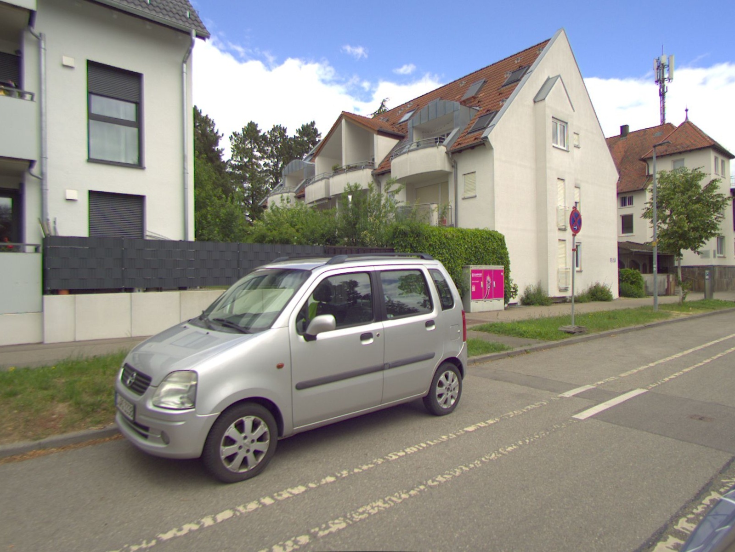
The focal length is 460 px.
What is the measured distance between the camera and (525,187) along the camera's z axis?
768 inches

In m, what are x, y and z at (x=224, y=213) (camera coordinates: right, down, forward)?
(-7.94, -3.34, 25.42)

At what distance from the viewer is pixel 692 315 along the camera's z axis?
1548 centimetres

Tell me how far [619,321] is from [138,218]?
12.9 meters

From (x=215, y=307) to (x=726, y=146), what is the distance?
4377 cm

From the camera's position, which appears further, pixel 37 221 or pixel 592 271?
pixel 592 271

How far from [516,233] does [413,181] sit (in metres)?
5.87

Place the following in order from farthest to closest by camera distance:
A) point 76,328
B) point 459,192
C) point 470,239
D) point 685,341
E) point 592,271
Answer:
point 592,271, point 459,192, point 470,239, point 685,341, point 76,328

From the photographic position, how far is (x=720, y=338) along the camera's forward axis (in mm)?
10561

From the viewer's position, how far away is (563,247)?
2060 centimetres

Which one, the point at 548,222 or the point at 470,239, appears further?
the point at 548,222

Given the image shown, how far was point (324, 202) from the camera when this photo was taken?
92.6ft

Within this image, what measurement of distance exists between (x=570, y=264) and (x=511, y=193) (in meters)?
4.68

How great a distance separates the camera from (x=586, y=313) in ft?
48.1

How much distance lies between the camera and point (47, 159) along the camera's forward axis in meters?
9.55

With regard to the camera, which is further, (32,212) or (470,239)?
(470,239)

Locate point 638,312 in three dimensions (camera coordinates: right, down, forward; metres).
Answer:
(9.02, 1.16, 15.13)

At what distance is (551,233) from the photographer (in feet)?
65.2

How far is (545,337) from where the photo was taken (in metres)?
9.76

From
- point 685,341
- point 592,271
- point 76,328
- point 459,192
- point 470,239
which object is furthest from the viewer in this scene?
point 592,271

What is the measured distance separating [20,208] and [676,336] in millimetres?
15129

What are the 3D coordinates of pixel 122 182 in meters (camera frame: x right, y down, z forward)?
(-5.67, -2.08, 10.56)

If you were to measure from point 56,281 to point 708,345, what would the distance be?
43.1 feet
